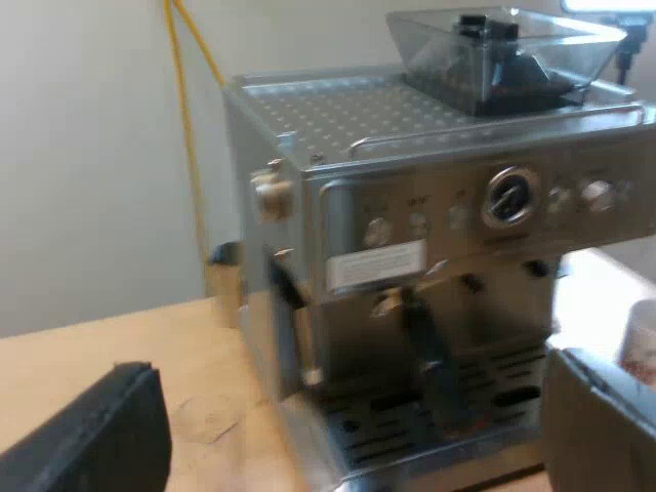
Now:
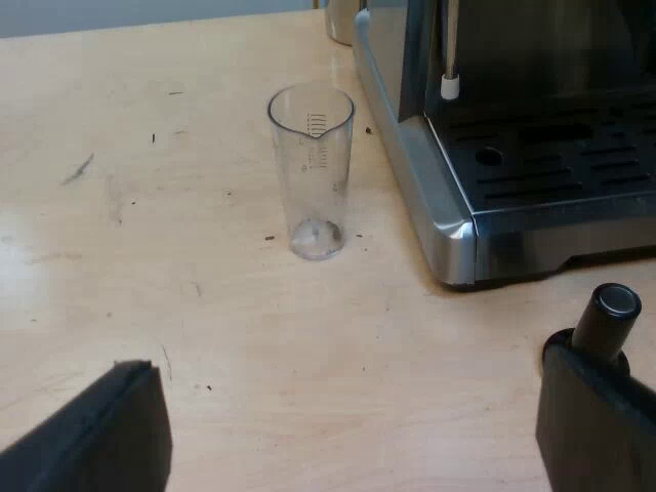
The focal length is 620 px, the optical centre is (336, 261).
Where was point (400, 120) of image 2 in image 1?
[280, 401]
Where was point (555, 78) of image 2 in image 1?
[391, 355]
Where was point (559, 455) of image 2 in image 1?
on the gripper
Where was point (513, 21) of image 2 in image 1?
[352, 325]
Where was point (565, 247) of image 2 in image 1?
out of view
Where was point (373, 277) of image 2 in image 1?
out of view
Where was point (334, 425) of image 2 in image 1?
out of view
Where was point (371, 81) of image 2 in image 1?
[257, 364]
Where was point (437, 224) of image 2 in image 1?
[317, 491]
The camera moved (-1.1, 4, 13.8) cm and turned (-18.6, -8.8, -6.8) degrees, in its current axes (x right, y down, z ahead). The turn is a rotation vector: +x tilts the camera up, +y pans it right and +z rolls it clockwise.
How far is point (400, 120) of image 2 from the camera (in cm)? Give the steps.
Match in image 1: (280, 401)
Lens distortion: small
Without the rotation = (280, 401) rotated by (18.6, 8.8, 6.8) degrees = (372, 195)
Parallax in y = 195 − 120 = 75 px
Pixels from centre = 195 − 261 = -66 px
Depth = (focal length × move down − pixels from centre × move ahead) ÷ parallax = (620 × 4 − (-66) × 13.8) ÷ 75 = (2480 − (-910.8)) ÷ 75 = 3390.8 ÷ 75 = 45.2 cm
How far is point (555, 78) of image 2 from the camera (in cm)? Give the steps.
Match in image 1: (391, 355)
Lens distortion: small
Without the rotation = (391, 355) rotated by (18.6, 8.8, 6.8) degrees = (490, 164)
Parallax in y = 164 − 78 = 86 px
Pixels from centre = 164 − 261 = -97 px
Depth = (focal length × move down − pixels from centre × move ahead) ÷ parallax = (620 × 4 − (-97) × 13.8) ÷ 86 = (2480 − (-1338.6)) ÷ 86 = 3818.6 ÷ 86 = 44.4 cm
